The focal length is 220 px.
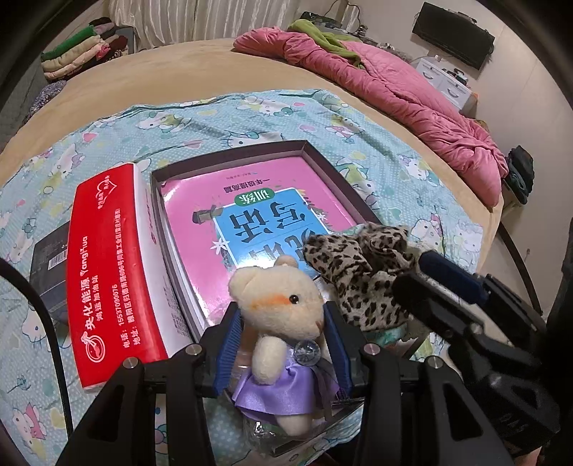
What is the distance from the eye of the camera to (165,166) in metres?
0.218

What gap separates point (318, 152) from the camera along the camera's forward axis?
0.292 m

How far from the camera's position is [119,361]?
8.2 centimetres

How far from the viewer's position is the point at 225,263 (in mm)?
210

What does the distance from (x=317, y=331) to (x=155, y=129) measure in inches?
16.62

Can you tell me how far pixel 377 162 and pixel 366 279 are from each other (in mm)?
320

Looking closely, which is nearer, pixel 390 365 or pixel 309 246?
pixel 390 365

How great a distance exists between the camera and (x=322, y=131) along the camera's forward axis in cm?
39.1

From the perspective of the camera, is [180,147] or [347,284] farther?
[180,147]

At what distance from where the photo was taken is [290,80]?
0.548 metres

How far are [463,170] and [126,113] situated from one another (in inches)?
35.44

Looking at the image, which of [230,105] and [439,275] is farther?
[230,105]

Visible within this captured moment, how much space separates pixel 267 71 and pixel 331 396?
33.52 inches

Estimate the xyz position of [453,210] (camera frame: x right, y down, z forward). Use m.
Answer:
(0.353, -0.084, 0.354)

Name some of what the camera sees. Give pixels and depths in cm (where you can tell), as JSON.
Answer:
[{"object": "pink book", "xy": [250, 193], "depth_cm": 26.0}, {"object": "shallow dark box", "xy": [229, 157], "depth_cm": 26.3}, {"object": "dark flat box", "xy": [49, 265]}, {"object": "leopard-print cloth", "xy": [358, 265], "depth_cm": 13.5}, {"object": "small cream teddy bear", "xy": [279, 297], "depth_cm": 11.0}, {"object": "Hello Kitty sheet", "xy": [250, 107], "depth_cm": 39.4}]

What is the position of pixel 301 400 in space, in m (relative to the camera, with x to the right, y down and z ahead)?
(0.009, 0.078, 0.095)

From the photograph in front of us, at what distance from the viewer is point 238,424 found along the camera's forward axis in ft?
0.466

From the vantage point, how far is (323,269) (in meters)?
0.154
